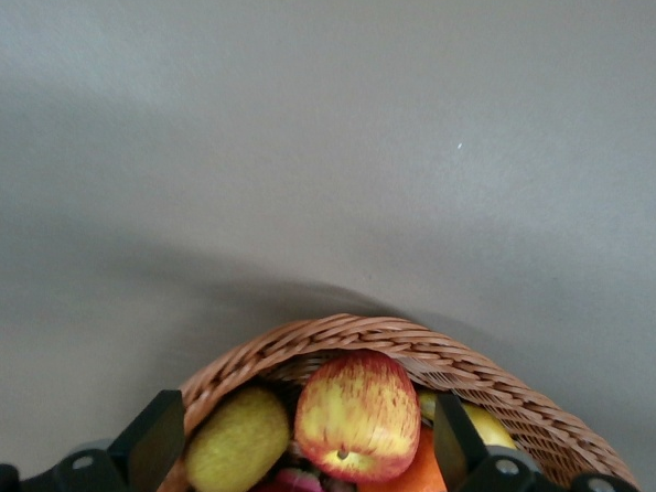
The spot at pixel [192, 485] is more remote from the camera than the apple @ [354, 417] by 4.2cm.
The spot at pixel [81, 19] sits 24.8cm from the camera.
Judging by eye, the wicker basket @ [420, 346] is 23.2cm from the camera.
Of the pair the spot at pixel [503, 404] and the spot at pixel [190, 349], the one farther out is the spot at pixel [190, 349].
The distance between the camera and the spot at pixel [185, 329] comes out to 28.5cm.
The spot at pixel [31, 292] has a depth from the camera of 27.5cm.
